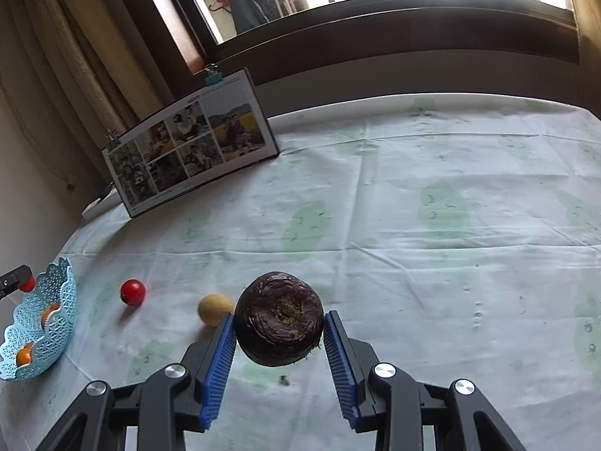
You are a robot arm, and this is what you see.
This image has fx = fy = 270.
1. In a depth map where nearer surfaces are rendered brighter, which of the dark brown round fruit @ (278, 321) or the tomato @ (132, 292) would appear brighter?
the dark brown round fruit
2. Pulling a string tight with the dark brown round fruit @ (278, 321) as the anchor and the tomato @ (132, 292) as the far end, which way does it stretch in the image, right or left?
left
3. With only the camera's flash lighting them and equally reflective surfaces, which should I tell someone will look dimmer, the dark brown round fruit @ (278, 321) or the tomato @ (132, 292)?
the tomato
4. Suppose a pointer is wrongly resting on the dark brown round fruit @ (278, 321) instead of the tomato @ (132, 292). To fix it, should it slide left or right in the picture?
left
